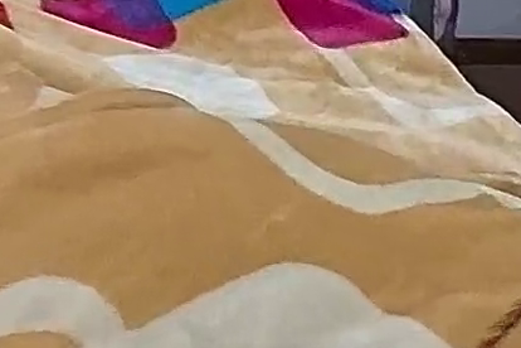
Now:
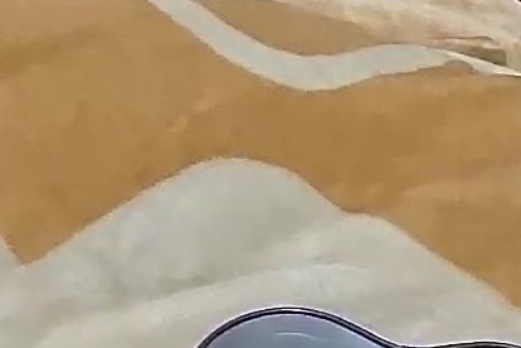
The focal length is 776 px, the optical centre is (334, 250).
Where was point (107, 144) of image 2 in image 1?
[202, 241]
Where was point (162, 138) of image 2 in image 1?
[246, 240]
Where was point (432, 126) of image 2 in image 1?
[462, 247]
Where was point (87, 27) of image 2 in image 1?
[185, 143]
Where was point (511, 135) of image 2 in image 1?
out of view
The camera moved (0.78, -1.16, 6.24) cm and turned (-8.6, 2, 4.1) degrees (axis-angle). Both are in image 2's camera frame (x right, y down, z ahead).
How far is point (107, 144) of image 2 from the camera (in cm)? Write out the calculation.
Match in image 1: (202, 241)
Lens distortion: too large to triangulate
Depth ≈ 24.4 cm
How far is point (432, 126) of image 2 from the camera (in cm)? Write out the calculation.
Match in image 1: (462, 247)
Lens distortion: small
Without the rotation = (462, 247) rotated by (8.6, -2, -4.1) degrees = (431, 122)
Parallax in y = 122 - 126 = -4 px, too small to triangulate
Depth ≈ 29.6 cm
